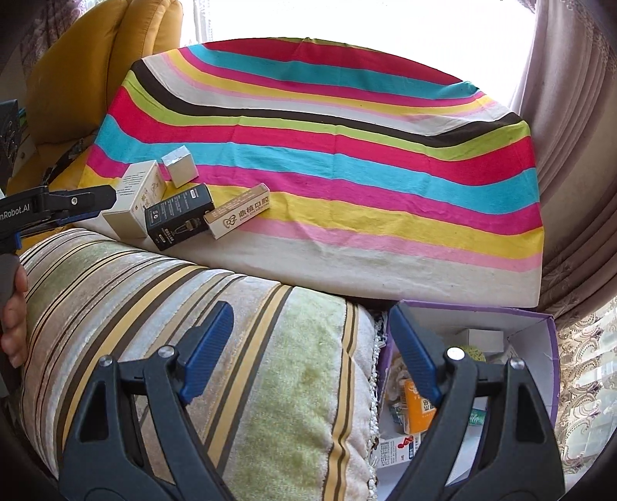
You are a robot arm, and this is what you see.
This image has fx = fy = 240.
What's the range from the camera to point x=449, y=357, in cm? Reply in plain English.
The distance between the lens and point x=449, y=357 is 6.6 cm.
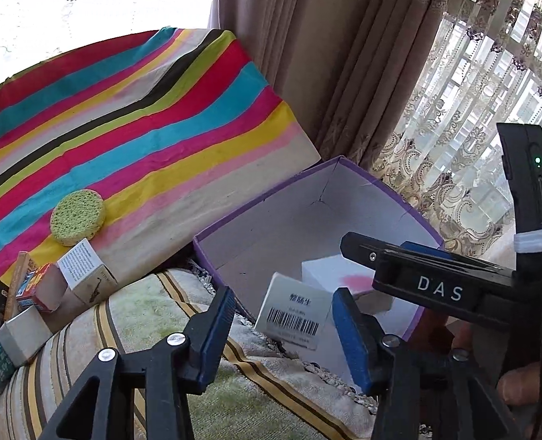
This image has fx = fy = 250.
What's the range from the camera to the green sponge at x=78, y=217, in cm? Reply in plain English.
The distance between the lens and the green sponge at x=78, y=217 is 21.7 cm.
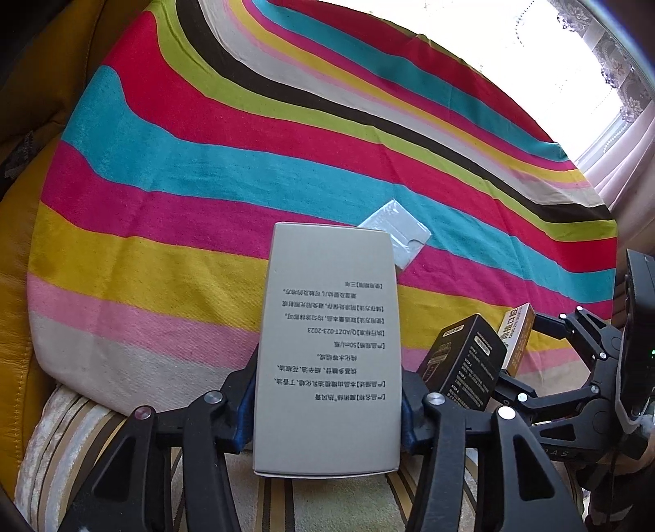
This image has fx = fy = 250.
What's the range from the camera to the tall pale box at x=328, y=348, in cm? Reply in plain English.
The distance between the lens and the tall pale box at x=328, y=348 is 8.1 cm.
